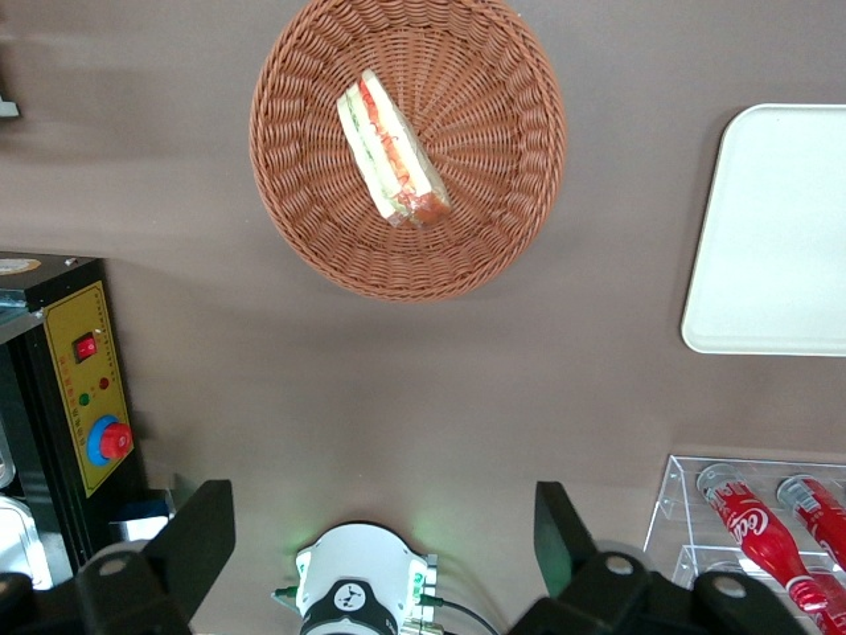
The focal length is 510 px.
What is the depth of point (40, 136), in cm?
53.3
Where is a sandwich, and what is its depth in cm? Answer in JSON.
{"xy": [390, 151], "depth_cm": 43.3}
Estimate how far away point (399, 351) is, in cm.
61.4
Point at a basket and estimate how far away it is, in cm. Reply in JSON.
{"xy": [489, 238], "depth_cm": 52.7}
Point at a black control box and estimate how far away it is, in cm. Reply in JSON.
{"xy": [86, 398], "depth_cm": 56.8}
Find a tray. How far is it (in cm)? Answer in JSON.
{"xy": [780, 238], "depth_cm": 54.4}
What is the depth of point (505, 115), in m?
0.499
